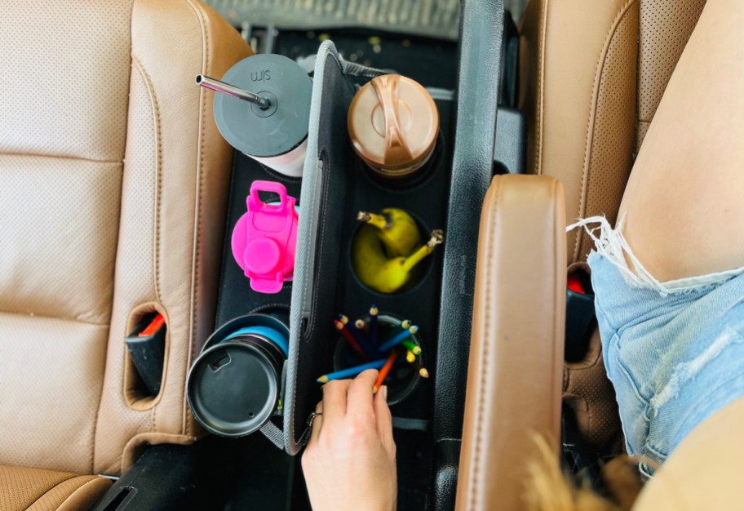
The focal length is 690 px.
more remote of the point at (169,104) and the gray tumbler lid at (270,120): The point at (169,104)
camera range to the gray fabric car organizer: 618 millimeters
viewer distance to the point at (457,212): 631 millimeters
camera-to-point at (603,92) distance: 709 millimeters
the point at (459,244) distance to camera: 628 millimeters
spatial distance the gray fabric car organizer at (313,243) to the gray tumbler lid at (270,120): 134 millimeters
